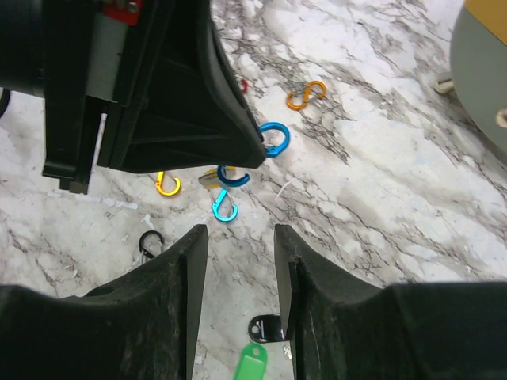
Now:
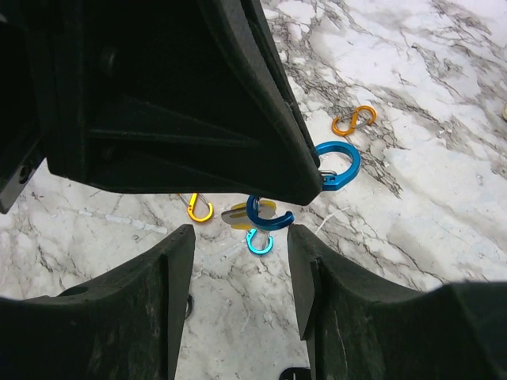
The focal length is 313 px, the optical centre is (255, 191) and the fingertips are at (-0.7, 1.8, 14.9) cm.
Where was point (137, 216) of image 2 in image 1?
[107, 194]
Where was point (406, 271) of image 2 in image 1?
[354, 228]
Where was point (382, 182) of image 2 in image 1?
[332, 151]
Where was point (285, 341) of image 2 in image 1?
[252, 294]
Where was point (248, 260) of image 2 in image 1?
[215, 227]
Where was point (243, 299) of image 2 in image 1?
[213, 262]
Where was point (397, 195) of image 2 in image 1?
[345, 162]
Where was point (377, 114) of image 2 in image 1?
[327, 88]
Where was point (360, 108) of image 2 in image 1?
[311, 83]
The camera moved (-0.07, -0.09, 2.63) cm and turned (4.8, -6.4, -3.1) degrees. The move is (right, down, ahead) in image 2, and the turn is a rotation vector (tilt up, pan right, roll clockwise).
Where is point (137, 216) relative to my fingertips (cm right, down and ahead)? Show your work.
Same point in image 1: (107, 194)
Lens distortion: small, but the parallax is too slight for a reliable depth
Depth by eye ~ 29.1 cm
Right of the camera = (x - centre x) * depth / focal length = (137 - 255) * 29.1 / 313 = -11.0 cm
Down from the camera = (y - centre y) * depth / focal length = (216 - 191) * 29.1 / 313 = 2.3 cm
Offset = (right, down, depth) - fingertips = (-11.0, 2.3, 29.1) - (-0.7, 1.8, 14.9) = (-10.3, 0.5, 14.2) cm
Would closing now pinch that exact spot? no
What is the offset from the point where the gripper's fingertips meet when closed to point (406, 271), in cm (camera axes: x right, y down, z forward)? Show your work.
Same point in image 1: (354, 228)
Lens distortion: small, but the parallax is too slight for a reliable depth
Depth by eye ~ 25.9 cm
Right of the camera ~ 12.7 cm
Down from the camera ~ 6.7 cm
Offset = (right, down, depth) - fingertips = (12.7, 6.7, 25.9) - (-0.7, 1.8, 14.9) = (13.4, 4.9, 11.0) cm
Would closing now pinch that exact spot? no
